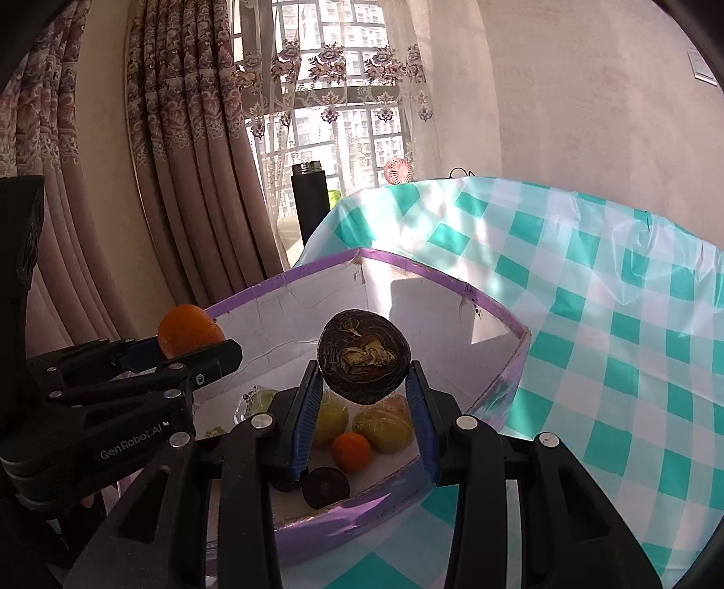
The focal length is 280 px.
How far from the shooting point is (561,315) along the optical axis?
351 millimetres

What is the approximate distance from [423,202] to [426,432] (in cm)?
41.3

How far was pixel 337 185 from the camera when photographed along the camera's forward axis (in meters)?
1.246

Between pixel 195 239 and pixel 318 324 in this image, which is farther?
pixel 195 239

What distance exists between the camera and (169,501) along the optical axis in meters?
0.040

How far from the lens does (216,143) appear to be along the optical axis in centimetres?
58.1

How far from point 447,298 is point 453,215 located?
247mm

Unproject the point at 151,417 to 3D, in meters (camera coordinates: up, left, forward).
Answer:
(-0.038, 0.068, 0.064)

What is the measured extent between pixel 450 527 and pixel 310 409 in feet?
0.590

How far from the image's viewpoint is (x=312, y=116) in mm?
892

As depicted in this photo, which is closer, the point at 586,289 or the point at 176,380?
the point at 176,380

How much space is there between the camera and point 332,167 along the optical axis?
120.0 cm

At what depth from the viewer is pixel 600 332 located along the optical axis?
300mm

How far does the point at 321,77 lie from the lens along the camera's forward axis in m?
0.797

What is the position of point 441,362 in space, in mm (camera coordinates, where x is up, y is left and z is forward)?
(-69, -87, 298)

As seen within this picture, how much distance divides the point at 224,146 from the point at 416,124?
0.795m

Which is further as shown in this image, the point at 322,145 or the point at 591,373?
the point at 322,145

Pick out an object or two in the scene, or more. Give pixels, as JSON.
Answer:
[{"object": "checked bench", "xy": [611, 340]}]
